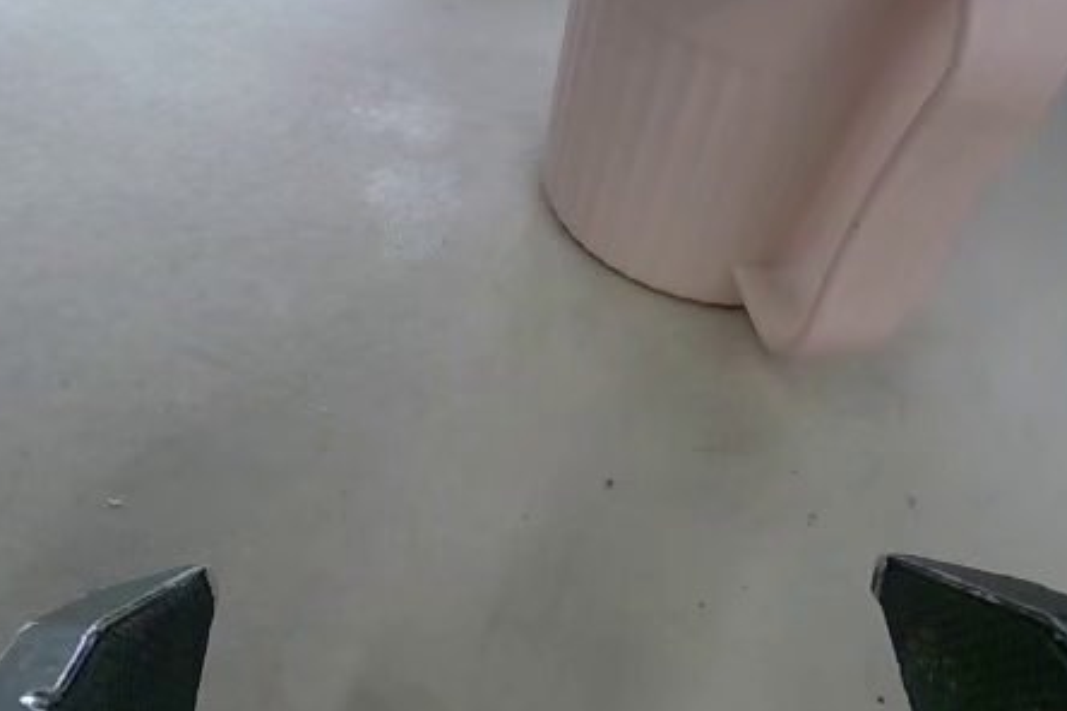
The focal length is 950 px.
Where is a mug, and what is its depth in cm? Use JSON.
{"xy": [750, 130], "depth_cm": 16.5}
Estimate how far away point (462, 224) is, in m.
0.196
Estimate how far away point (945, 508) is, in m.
0.162
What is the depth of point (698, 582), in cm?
15.0
